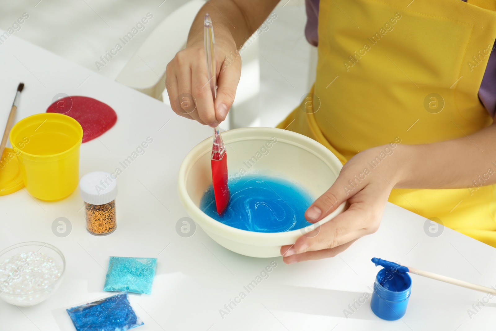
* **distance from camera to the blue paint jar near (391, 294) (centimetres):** 61.3
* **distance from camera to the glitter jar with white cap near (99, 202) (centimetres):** 65.2
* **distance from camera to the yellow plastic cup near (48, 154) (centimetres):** 72.0
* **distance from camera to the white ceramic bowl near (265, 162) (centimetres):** 74.4
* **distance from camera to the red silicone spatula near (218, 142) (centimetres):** 67.6
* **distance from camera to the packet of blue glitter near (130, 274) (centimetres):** 64.9
